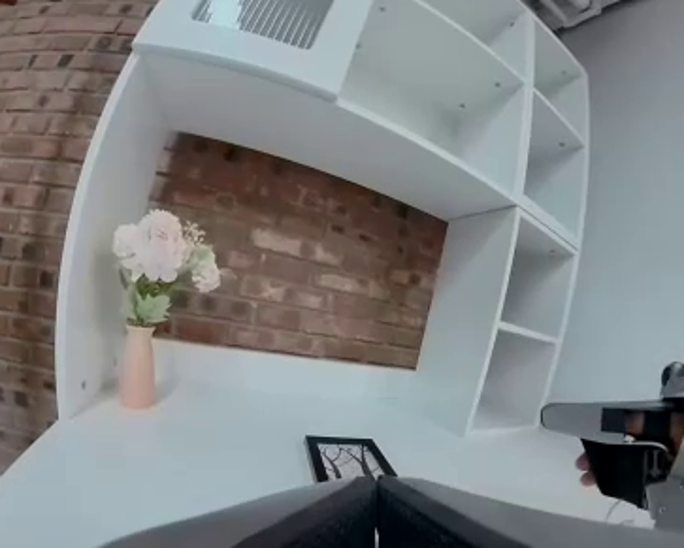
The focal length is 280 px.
(1) Depth to the spot at pixel column 387, row 319, please. Reply in plain English.
Solution: Along the camera's viewing axis, the spot at pixel column 387, row 319 is 79.0 cm out.
(2) Depth to the spot at pixel column 366, row 238, please. Reply in plain English.
Solution: Along the camera's viewing axis, the spot at pixel column 366, row 238 is 77.1 cm out.
(3) Depth to the spot at pixel column 119, row 336, please. Reply in plain English.
Solution: Along the camera's viewing axis, the spot at pixel column 119, row 336 is 48.2 cm out.
